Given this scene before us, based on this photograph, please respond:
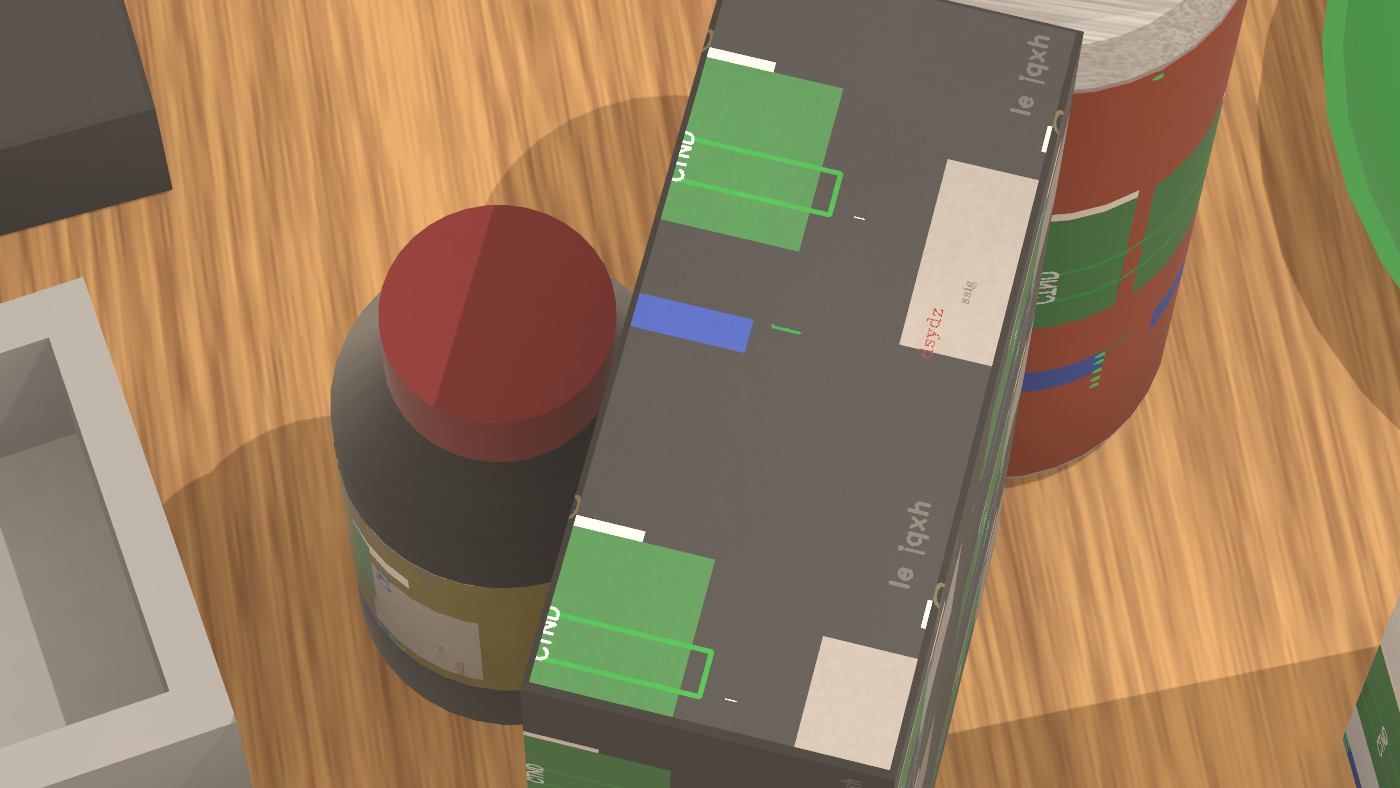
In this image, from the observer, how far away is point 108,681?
696mm

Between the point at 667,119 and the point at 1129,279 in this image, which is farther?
the point at 667,119

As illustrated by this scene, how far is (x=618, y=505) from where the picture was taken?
1.751ft

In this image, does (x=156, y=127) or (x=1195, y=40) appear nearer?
(x=1195, y=40)

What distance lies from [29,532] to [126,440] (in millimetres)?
39

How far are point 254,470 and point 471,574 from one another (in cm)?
7.8

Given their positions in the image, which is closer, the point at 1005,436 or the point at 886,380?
the point at 886,380

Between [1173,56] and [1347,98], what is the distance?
0.121 m

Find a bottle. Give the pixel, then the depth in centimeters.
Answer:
(471,443), 62.2 centimeters

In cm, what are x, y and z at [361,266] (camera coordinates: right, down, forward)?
(-5.0, -1.9, 72.5)

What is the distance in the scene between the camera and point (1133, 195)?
0.627 metres

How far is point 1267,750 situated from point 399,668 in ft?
0.404

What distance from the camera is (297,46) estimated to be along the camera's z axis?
2.423 feet

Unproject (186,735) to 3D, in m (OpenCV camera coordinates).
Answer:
(-0.068, 0.045, 0.657)

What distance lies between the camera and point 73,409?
0.675 m

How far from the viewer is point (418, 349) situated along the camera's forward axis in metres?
0.618

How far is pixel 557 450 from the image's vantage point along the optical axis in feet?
2.061

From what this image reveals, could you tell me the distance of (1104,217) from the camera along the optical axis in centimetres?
62.9
